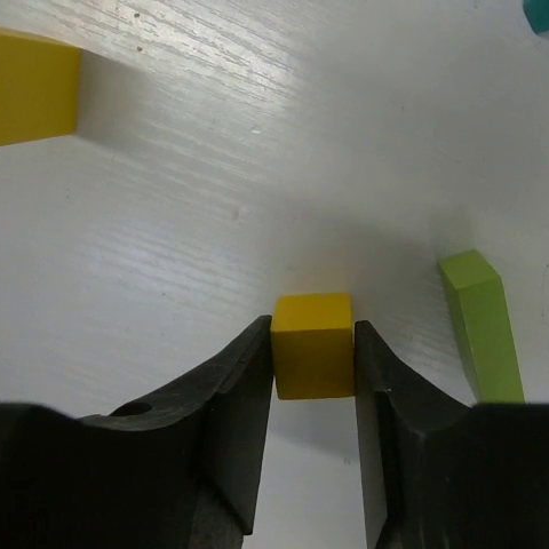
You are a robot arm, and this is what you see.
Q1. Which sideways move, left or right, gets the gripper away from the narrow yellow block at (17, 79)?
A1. right

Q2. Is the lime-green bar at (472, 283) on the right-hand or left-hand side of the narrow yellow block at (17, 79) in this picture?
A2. right

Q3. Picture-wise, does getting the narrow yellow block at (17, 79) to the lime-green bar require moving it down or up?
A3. down

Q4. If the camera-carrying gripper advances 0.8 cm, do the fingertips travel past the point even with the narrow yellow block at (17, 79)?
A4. no

